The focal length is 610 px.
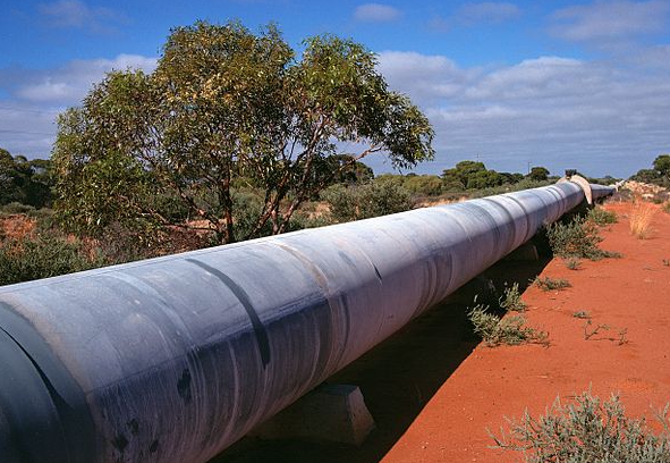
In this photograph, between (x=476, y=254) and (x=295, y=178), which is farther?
(x=295, y=178)

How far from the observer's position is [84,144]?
974cm

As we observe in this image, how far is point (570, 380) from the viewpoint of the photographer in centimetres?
477

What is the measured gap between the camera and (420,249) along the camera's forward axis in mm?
4619

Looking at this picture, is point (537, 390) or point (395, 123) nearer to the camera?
point (537, 390)

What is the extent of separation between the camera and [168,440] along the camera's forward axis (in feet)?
6.73

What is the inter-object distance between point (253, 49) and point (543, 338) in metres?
7.10

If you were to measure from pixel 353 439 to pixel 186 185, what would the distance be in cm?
717

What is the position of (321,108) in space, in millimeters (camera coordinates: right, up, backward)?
(-224, 2029, -10064)

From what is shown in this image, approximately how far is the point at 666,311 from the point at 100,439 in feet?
22.5

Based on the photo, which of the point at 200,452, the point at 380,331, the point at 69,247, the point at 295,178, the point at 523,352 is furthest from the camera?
the point at 295,178

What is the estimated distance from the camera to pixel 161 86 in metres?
9.66

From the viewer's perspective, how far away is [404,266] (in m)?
4.21

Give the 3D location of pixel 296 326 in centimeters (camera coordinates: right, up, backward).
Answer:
(-18, -44, -284)

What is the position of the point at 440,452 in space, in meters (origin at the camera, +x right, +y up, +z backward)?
(0.63, -1.32, -3.65)

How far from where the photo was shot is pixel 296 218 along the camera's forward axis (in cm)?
1526

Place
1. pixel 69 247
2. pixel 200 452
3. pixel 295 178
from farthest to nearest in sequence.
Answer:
pixel 295 178, pixel 69 247, pixel 200 452

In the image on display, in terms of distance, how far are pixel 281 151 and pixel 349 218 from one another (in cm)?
653

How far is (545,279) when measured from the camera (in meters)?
8.74

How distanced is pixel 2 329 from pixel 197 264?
103cm

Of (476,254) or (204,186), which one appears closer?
(476,254)

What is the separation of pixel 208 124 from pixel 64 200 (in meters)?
2.89

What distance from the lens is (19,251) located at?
8.21 metres
